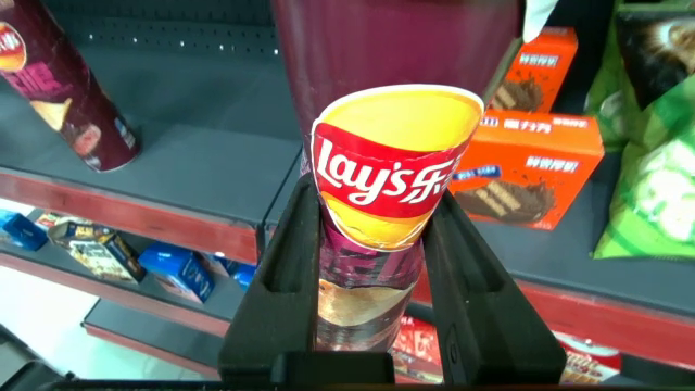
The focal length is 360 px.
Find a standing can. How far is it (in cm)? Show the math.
Pixel: (71, 87)
Endpoints: (32, 104), (87, 65)
Size in pixels = √((87 - 32)² + (104 - 65)²) = 67 px
Physical size ≈ 6.3 cm
Distance from the camera = focal length × physical size / size in pixels = 360 × 6.3 / 67 = 33.9 cm
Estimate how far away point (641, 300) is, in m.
0.292
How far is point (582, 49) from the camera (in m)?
0.429
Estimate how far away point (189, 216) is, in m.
0.389
